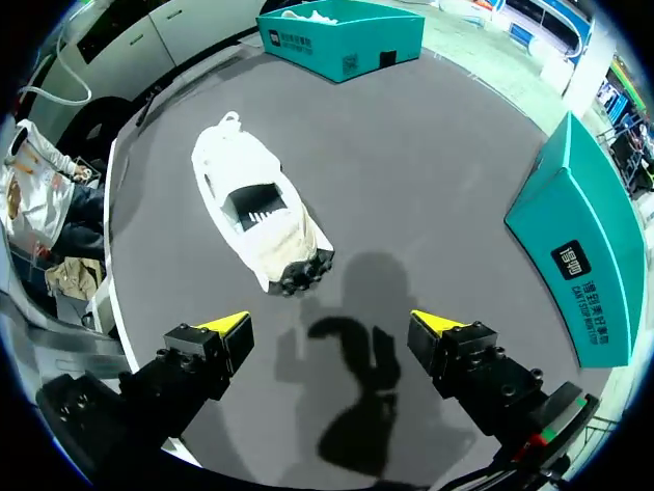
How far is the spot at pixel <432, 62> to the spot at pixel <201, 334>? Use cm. 70.1cm.
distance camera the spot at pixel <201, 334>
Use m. 0.075m.
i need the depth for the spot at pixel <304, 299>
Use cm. 24.5cm.
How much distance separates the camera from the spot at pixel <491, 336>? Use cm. 6.1cm.
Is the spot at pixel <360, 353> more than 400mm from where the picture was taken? Nope.
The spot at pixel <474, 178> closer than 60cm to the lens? Yep.
